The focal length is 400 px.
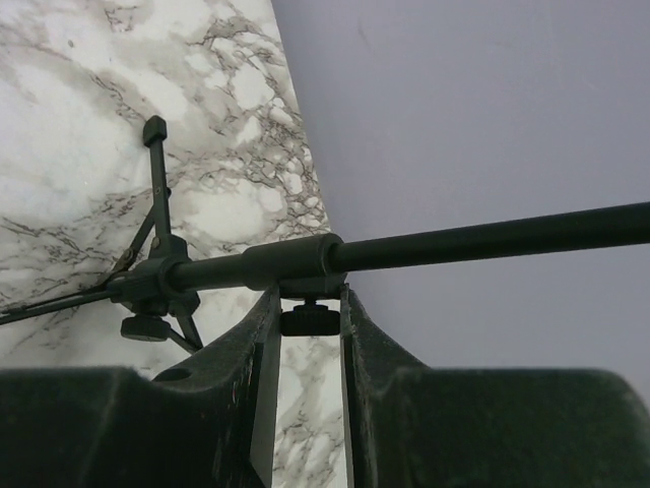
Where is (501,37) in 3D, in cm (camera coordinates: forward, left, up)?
(35.4, -15.6, 18.7)

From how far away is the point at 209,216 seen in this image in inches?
11.90

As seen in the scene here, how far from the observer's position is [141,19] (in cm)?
27.1

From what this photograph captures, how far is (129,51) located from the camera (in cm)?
26.0

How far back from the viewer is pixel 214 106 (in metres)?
0.32

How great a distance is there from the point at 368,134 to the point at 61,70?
29.0 cm

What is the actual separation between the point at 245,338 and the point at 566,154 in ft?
1.21

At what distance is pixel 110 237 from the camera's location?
235mm

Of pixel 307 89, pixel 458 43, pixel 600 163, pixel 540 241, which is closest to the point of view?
pixel 540 241

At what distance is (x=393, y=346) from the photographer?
3.62 inches

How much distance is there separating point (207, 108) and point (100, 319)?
0.18 meters

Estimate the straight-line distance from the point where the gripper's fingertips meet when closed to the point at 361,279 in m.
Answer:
0.35

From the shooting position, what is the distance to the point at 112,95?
9.71 inches

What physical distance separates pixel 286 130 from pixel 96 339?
26.0 centimetres

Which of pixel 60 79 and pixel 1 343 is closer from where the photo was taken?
pixel 1 343

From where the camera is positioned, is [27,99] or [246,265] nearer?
[246,265]

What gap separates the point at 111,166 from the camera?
241 mm

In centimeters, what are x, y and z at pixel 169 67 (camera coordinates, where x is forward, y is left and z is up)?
(28.5, 11.4, 12.9)

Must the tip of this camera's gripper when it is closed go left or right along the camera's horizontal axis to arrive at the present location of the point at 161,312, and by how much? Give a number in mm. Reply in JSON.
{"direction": "left", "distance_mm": 72}

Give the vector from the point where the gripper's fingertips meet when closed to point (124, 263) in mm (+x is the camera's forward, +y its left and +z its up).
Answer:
(88, 116, 9)

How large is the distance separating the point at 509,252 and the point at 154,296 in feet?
0.48

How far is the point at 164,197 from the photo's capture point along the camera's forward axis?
242mm

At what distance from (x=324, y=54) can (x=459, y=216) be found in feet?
0.75

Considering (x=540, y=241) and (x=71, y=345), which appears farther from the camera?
(x=71, y=345)

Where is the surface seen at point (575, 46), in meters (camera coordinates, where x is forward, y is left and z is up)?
(0.332, -0.209, 0.168)

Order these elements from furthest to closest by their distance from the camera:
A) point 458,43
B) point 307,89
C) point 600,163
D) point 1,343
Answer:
1. point 307,89
2. point 458,43
3. point 600,163
4. point 1,343

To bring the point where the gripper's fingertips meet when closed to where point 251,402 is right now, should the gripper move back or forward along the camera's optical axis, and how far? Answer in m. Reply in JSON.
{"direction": "back", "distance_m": 0.068}
